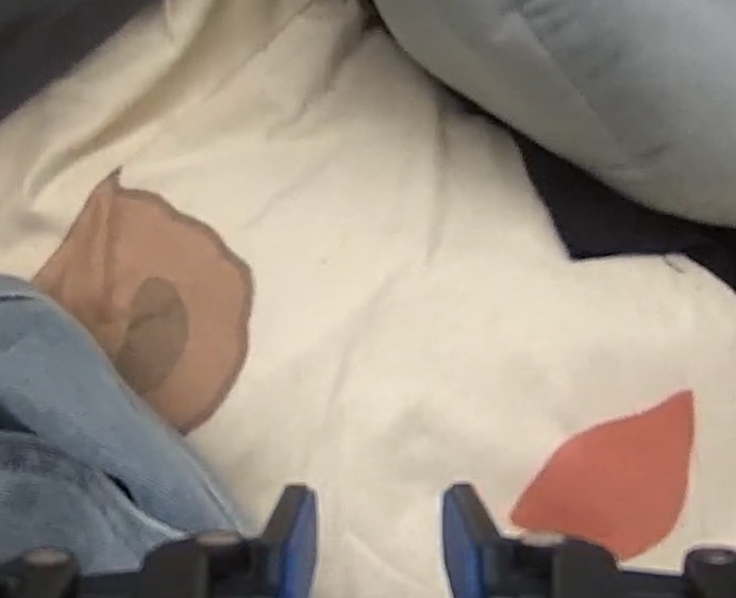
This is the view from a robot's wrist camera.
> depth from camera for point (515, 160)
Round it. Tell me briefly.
Roughly 11 in.
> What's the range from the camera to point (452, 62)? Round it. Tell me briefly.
I'd estimate 10 in.
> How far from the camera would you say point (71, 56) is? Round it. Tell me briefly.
10 in, roughly.
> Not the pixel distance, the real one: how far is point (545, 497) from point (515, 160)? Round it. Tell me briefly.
My estimate is 5 in.
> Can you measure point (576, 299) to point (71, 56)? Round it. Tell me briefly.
I get 7 in.
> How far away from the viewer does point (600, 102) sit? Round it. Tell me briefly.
Its depth is about 9 in.
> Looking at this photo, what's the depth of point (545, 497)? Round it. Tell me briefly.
Around 10 in.
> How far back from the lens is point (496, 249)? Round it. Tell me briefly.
About 10 in.
